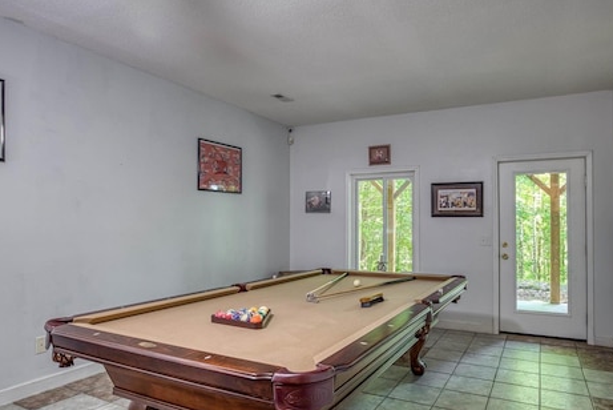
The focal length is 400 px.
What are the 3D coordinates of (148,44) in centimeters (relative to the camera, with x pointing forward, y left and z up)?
(318, 116, 118)

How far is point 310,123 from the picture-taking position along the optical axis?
5462 millimetres

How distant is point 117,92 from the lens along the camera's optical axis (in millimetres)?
3535

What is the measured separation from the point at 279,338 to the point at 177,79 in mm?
3054

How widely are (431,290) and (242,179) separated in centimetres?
273

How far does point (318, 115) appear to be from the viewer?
5.06 m

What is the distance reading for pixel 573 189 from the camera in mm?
4018

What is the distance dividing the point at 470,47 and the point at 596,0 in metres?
0.83

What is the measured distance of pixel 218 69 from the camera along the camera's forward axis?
364cm

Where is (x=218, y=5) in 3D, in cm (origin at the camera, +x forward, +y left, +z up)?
(258, 52, 119)

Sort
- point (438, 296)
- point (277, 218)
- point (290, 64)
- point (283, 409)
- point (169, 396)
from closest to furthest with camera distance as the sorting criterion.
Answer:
point (283, 409) < point (169, 396) < point (438, 296) < point (290, 64) < point (277, 218)

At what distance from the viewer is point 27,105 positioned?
297 cm

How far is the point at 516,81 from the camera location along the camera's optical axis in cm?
375

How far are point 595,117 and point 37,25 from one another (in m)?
4.83

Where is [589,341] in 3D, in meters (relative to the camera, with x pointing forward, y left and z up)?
(3.78, -2.86, -1.37)

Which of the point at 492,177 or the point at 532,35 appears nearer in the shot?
the point at 532,35

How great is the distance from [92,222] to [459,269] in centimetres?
369

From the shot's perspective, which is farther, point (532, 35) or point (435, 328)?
point (435, 328)

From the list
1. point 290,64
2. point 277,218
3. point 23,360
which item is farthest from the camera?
point 277,218

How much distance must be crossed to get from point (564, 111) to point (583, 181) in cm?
75

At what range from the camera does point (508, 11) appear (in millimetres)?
2554

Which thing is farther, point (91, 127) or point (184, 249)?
point (184, 249)

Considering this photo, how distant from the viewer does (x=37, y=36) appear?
3.05 meters
